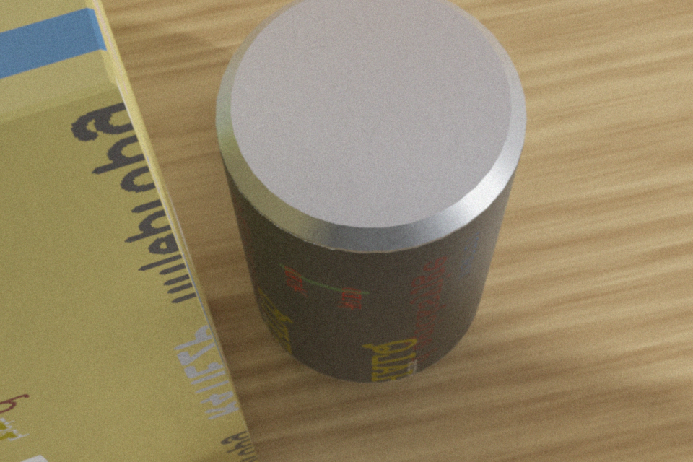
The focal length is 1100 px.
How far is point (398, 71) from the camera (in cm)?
26.1
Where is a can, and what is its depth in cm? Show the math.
Pixel: (369, 177)
Edge pixels: (229, 191), (510, 191)
Apparent size = 510 − 229 = 281 px
True size ≈ 6.6 cm
Depth = focal length × true size / apparent size = 1100 × 6.6 / 281 = 25.8 cm
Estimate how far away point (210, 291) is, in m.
0.357
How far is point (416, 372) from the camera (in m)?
0.338
